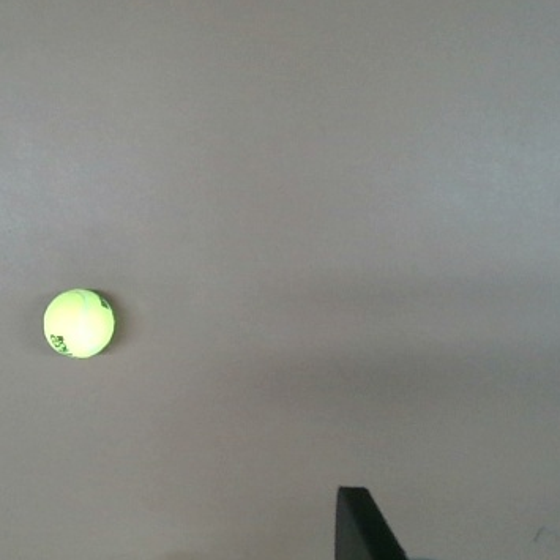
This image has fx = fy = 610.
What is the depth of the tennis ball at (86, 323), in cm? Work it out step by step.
Real size: about 6.6 cm
Edges: (44, 323), (114, 323)
Size in pixels = 114 - 44 = 70 px
Distance = focal length * real size / size in pixels = 610 * 6.6 / 70 = 57.5 cm
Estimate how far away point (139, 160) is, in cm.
62.2
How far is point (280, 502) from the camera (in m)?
0.66
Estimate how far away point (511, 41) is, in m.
0.61
